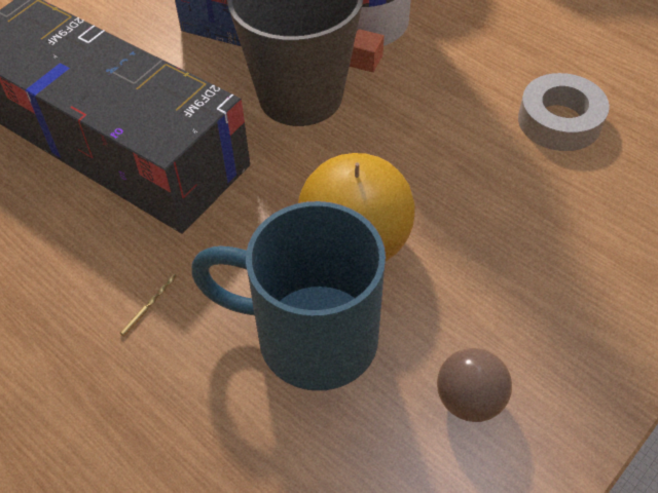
the cup at [297, 64] range from camera: 52 centimeters
less depth (the box at [106, 109] vs the ball at [474, 384]): the ball
front-most of the point at [452, 375], the block at [367, 50]: the point at [452, 375]
closer: the point at [209, 64] or the point at [584, 338]: the point at [584, 338]
the point at [252, 144] depth (from camera): 57 centimeters
the ball at [474, 384] → the block at [367, 50] length: 29 centimeters
the point at [372, 34] depth estimate: 60 centimeters
